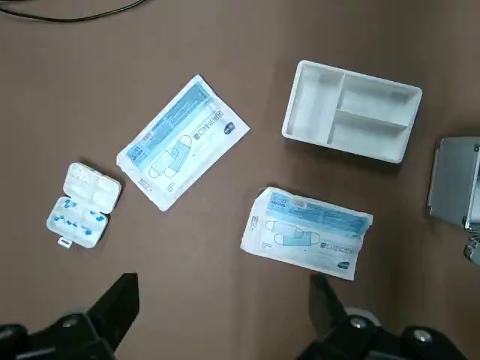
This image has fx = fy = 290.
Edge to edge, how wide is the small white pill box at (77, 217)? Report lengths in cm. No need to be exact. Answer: around 11 cm
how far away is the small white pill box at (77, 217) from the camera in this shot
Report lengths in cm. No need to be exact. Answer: around 60 cm
